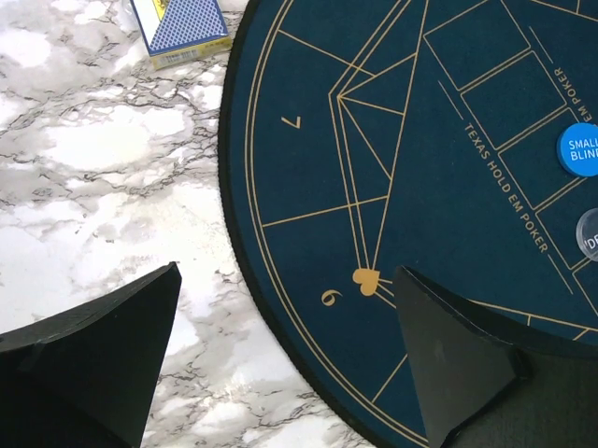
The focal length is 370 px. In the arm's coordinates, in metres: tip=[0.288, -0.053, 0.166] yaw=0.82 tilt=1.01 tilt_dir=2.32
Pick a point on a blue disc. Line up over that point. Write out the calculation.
Blue disc: at (577, 142)
Spot straight below the gripper: (273, 276)
Gap right in the picture ≈ 0.276 m
Gap up in the picture ≈ 0.121 m
Picture right, in the arm's axes = (cos(yaw), sin(yaw)) = (cos(0.82), sin(0.82)) = (0.682, 0.731)
Picture up, in the arm's axes = (-sin(yaw), cos(yaw)) = (-0.731, 0.682)
Move = gap right × picture right + gap up × picture up = 0.276 × (0.682, 0.731) + 0.121 × (-0.731, 0.682) = (0.100, 0.284) m
Goal = tip + move = (0.288, -0.053) + (0.100, 0.284) = (0.388, 0.231) m
Length of the move = √(0.100² + 0.284²) = 0.301 m
Lined up already (within 0.02 m)? 0.301 ≥ 0.02, so no
